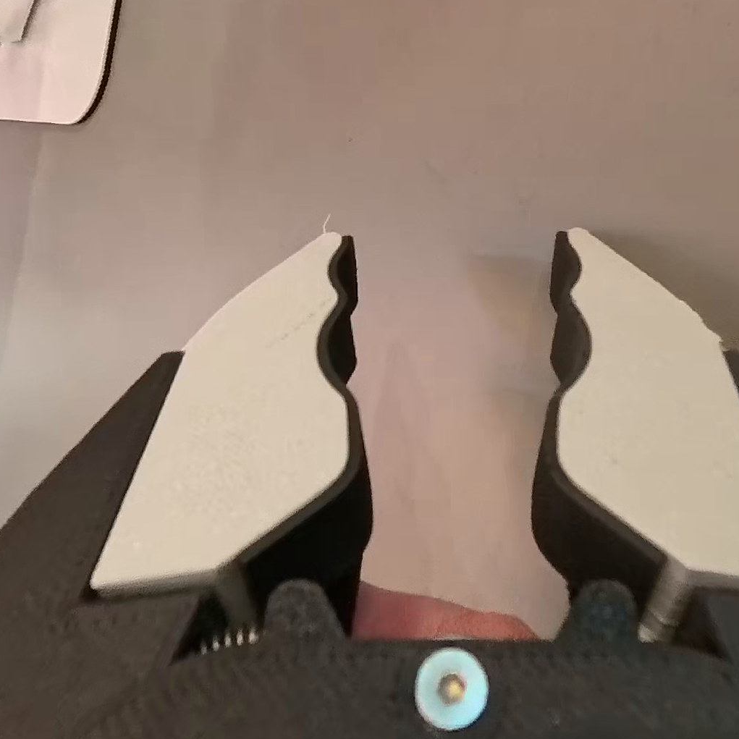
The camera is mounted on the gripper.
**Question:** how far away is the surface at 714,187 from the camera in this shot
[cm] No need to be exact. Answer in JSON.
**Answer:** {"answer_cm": 11}

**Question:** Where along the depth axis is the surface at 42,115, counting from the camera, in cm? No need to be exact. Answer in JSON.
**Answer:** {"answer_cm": 34}

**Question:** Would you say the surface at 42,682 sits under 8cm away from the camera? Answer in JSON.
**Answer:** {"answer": true}

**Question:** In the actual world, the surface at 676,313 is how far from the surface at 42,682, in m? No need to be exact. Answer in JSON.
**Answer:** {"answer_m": 0.09}

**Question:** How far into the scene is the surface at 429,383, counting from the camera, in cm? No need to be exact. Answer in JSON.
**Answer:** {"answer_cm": 17}

